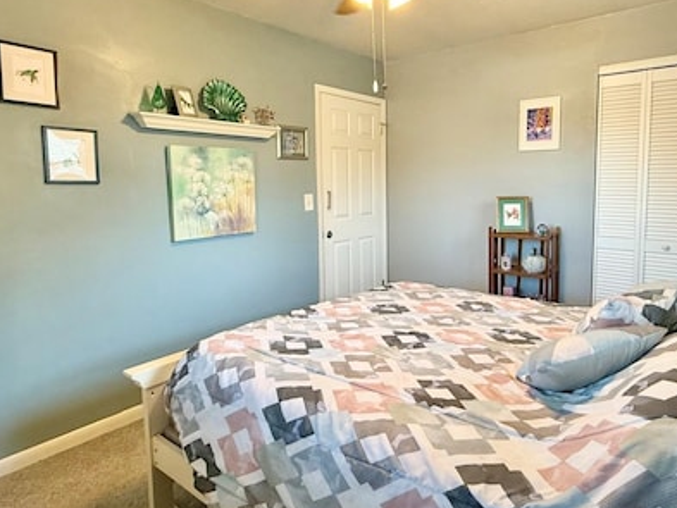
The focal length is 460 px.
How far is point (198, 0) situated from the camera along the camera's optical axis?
285 cm

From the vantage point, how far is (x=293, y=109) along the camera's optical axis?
349cm

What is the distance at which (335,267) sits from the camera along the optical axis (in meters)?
3.94

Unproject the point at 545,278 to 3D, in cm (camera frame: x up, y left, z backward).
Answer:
(-17, -154, -321)

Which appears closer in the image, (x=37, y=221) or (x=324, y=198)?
(x=37, y=221)

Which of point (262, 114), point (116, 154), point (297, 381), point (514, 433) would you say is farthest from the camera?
point (262, 114)

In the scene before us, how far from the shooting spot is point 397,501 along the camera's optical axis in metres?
1.12

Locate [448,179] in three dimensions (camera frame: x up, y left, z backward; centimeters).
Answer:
(65, -97, -381)

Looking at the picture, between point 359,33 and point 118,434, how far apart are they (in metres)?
3.03

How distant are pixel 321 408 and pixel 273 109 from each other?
8.37 feet

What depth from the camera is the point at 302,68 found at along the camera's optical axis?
11.5 feet

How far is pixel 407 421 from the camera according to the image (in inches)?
48.4

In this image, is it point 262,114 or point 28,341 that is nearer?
point 28,341

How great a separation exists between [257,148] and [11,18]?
143 cm

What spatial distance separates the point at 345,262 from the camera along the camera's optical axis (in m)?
4.02

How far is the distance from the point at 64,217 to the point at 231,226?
95 centimetres

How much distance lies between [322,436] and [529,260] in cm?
246

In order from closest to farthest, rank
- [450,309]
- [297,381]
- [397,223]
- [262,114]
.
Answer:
[297,381] → [450,309] → [262,114] → [397,223]

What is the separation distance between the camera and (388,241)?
432 centimetres

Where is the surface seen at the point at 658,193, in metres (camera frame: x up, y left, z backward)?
(0.39, -2.09, -2.69)

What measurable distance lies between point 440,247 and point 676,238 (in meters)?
1.80

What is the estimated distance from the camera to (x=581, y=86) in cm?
297

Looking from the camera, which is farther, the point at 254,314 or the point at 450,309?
the point at 254,314
